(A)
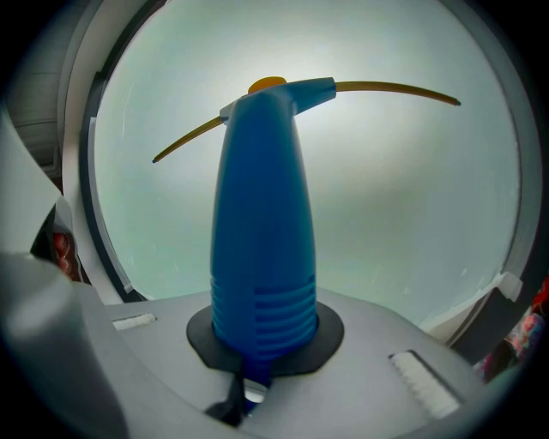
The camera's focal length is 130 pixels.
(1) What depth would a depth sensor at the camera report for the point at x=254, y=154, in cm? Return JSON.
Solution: {"value_cm": 5.2}
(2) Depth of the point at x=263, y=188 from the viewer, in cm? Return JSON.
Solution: {"value_cm": 4.9}
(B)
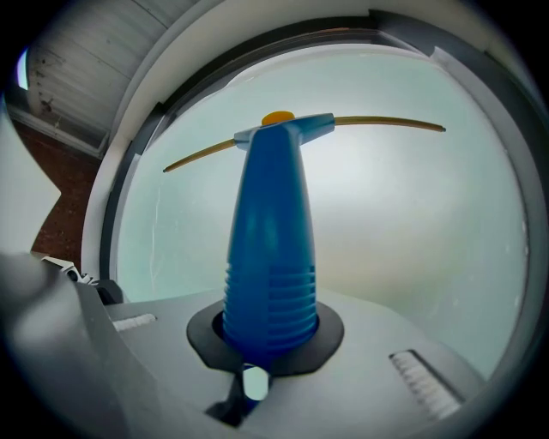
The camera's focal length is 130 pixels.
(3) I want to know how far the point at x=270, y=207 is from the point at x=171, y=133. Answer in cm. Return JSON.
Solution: {"value_cm": 61.1}
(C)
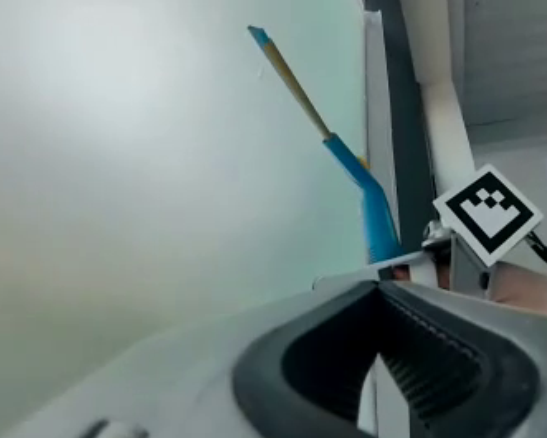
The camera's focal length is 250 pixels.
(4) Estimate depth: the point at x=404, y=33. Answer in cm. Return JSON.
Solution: {"value_cm": 49.8}
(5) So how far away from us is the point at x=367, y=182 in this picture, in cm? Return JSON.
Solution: {"value_cm": 23.9}
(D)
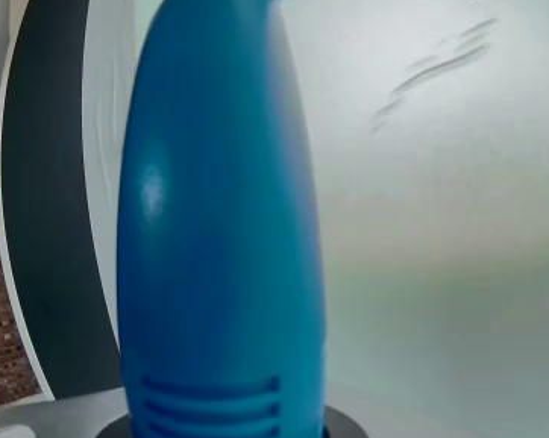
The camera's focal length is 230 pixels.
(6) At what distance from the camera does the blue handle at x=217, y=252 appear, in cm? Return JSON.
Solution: {"value_cm": 3.8}
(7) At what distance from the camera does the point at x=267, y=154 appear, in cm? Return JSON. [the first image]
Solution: {"value_cm": 5.2}
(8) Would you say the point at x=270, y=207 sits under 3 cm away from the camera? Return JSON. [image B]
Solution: {"value": false}
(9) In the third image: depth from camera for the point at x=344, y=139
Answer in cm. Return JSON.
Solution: {"value_cm": 34.9}
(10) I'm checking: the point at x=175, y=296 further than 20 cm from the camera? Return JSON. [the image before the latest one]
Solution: {"value": false}
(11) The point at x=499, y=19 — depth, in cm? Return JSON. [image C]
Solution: {"value_cm": 81.3}
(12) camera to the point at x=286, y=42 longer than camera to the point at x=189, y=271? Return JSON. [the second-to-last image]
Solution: {"value": true}
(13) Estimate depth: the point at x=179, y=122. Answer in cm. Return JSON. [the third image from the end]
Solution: {"value_cm": 38.2}
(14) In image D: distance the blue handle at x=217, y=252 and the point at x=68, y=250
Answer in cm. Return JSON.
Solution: {"value_cm": 19.4}
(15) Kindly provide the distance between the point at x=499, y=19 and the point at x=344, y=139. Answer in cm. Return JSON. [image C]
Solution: {"value_cm": 179.2}
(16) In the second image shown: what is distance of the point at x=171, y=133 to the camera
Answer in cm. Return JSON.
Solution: {"value_cm": 38.5}
